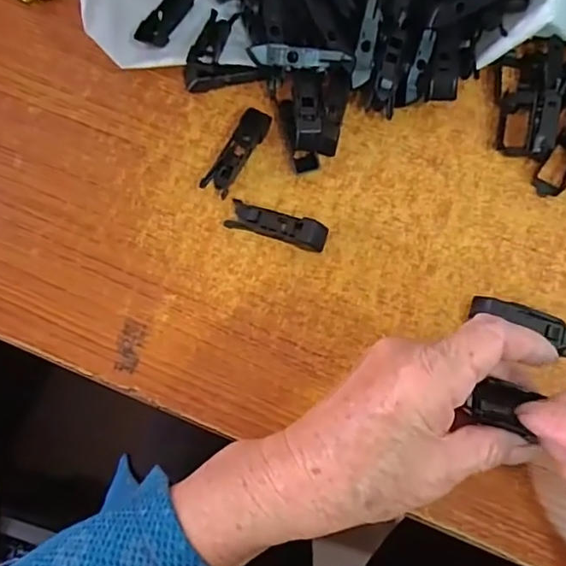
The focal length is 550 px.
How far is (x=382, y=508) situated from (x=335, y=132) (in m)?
0.244

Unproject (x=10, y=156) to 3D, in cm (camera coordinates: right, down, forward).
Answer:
(-19.0, -8.9, 37.9)

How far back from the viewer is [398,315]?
35.9 centimetres

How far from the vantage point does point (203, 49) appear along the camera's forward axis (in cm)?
37.4

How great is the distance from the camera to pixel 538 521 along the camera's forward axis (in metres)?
0.329

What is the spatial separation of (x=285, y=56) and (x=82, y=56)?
0.528 feet

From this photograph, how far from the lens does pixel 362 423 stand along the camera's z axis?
233 millimetres

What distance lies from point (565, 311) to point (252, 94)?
263 mm

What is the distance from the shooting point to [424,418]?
226 mm

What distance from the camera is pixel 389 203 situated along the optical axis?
37.7 cm

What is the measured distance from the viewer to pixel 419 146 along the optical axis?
387 millimetres

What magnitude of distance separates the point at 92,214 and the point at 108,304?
65 mm

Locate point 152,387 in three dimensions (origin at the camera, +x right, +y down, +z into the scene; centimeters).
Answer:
(-8.2, 6.6, 34.4)

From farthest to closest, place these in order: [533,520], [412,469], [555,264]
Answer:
1. [555,264]
2. [533,520]
3. [412,469]

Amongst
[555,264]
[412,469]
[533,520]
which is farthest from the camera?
[555,264]

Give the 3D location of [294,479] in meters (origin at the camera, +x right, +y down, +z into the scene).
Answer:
(0.005, 0.083, 0.235)

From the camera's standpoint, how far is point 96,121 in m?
0.387

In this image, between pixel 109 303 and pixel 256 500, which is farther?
pixel 109 303

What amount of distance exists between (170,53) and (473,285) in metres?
0.267

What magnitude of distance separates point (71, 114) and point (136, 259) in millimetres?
119

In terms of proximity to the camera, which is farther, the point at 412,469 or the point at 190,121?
the point at 190,121

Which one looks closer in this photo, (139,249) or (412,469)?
(412,469)

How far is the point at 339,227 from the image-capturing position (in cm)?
37.3
